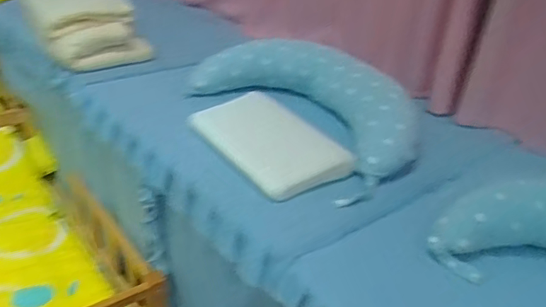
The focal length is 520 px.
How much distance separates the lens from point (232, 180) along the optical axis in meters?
1.284

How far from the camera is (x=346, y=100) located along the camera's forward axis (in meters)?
1.634

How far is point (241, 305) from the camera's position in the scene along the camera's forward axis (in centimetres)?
125.3

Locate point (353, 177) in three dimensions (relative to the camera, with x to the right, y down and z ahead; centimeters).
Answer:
(20.9, 6.2, 134.3)

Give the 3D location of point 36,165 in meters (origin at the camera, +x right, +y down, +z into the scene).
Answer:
(-1.056, 0.055, 2.308)

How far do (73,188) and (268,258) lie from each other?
1338mm

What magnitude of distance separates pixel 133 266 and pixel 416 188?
0.961 meters

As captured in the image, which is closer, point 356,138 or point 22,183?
point 356,138

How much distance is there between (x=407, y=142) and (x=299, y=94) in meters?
0.554

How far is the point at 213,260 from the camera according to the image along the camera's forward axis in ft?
4.208

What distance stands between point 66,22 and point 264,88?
2.515ft

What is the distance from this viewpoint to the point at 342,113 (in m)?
1.657

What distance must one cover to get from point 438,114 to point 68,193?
1.520 metres

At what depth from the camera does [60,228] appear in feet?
6.378

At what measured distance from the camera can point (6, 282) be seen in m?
1.662

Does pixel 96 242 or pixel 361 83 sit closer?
pixel 361 83

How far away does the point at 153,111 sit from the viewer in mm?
1695

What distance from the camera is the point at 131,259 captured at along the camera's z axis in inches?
68.29

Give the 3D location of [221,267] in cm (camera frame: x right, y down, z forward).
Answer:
(-12.5, 27.9, 126.4)

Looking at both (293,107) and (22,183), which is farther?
(22,183)

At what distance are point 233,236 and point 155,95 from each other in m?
0.756

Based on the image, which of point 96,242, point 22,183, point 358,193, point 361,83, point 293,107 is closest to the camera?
point 358,193

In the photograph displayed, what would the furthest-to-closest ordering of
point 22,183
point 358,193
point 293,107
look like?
point 22,183 > point 293,107 > point 358,193
